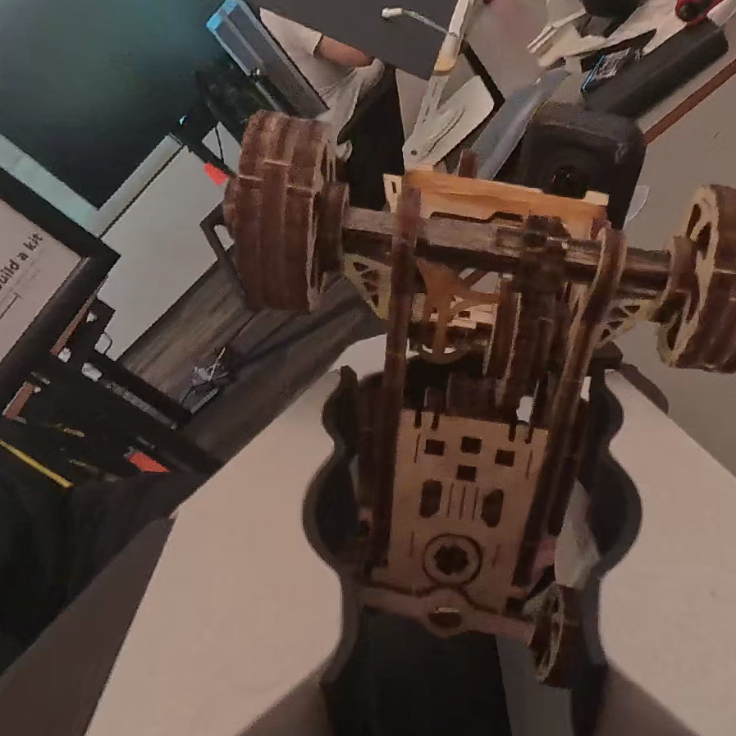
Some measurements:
Q: In this picture, how far from the camera is the spot at (x=628, y=346)? Use a full sentence.
A: Along the camera's viewing axis, the spot at (x=628, y=346) is 43 cm out.
Q: Would you say the spot at (x=400, y=91) or the spot at (x=30, y=321) is farther from the camera? Use a full sentence.
A: From the camera's viewpoint, the farther of the spot at (x=400, y=91) and the spot at (x=30, y=321) is the spot at (x=400, y=91).
Q: Find the distance between the spot at (x=364, y=417) and the camera. Use a full sentence.
A: The spot at (x=364, y=417) lies at roughly 13 cm from the camera.
Q: How far is it from the spot at (x=400, y=91) over to the spot at (x=364, y=417)? Use a full sentence.
A: Going straight from the spot at (x=400, y=91) to the spot at (x=364, y=417) covers 149 cm.
